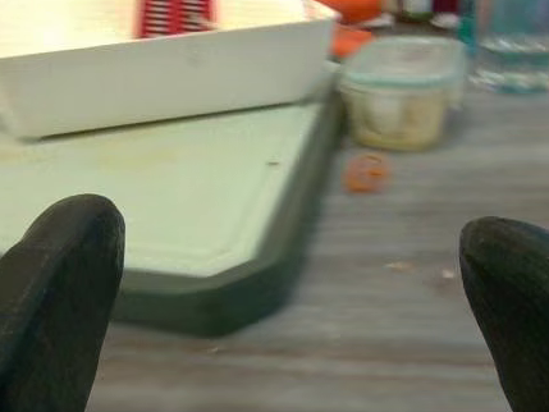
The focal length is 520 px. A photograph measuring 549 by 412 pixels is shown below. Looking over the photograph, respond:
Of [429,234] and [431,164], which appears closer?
[429,234]

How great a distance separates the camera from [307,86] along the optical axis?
0.30 metres

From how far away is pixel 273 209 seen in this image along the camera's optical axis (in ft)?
0.70

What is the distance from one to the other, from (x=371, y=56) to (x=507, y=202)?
125mm

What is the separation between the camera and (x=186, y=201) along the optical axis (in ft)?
0.74

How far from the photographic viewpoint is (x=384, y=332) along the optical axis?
0.18 meters

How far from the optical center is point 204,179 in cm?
24.2

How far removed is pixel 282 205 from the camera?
21.7cm

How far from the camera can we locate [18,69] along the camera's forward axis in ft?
0.87

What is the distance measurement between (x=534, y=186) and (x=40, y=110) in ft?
0.84

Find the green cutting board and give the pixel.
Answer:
(104, 183)

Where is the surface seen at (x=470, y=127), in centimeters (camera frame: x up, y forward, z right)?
(4.8, 31.6, 11.8)

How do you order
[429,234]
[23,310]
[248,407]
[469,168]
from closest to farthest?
[23,310]
[248,407]
[429,234]
[469,168]

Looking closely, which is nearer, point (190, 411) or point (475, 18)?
point (190, 411)

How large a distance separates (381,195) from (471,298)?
0.529 ft

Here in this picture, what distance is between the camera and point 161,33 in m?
0.31

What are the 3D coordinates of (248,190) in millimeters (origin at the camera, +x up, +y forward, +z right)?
(7, 230, -11)

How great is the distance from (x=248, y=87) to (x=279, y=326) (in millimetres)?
156
